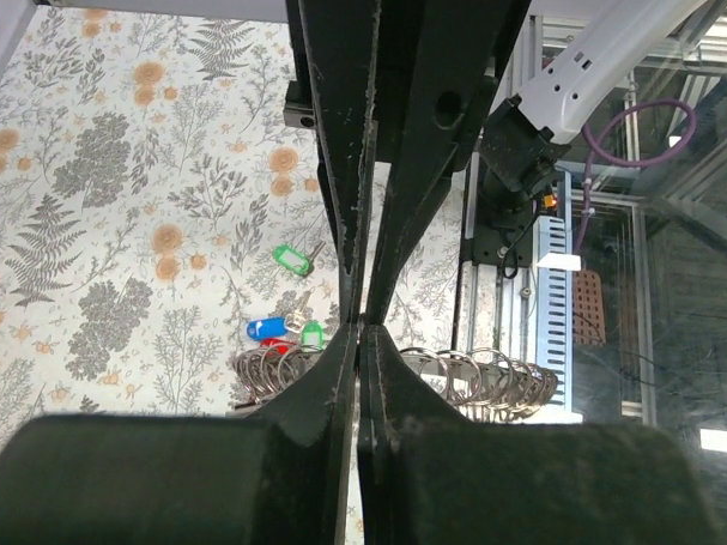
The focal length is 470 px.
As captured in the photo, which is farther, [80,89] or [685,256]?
[80,89]

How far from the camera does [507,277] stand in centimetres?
54.8

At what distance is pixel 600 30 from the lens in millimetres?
396

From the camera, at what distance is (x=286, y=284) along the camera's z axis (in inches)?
22.17

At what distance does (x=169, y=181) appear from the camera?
0.621 meters

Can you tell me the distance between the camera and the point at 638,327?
0.529 m

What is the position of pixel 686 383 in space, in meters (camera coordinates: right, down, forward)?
(0.357, 0.123, 0.503)

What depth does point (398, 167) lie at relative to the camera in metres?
0.134

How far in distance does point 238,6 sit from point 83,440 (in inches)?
33.30

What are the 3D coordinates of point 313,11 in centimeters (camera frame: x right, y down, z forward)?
(-1.2, -6.4, 11.4)

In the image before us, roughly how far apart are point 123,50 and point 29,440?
0.835 metres

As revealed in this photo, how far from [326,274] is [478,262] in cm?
18.3

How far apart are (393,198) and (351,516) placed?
0.086 metres

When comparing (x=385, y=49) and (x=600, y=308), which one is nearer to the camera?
(x=385, y=49)

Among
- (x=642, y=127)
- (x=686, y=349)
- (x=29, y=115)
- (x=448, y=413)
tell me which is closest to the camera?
(x=448, y=413)

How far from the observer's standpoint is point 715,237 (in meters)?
0.569

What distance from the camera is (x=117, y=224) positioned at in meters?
0.602

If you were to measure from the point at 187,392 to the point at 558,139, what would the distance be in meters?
0.473

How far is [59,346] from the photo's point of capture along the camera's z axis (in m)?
0.547

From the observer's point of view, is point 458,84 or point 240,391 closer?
point 458,84

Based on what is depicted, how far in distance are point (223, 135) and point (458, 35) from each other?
0.588 m

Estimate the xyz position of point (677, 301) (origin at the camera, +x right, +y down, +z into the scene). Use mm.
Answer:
(370, 34, 539)

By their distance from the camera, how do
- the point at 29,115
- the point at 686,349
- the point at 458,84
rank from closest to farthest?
the point at 458,84 < the point at 686,349 < the point at 29,115
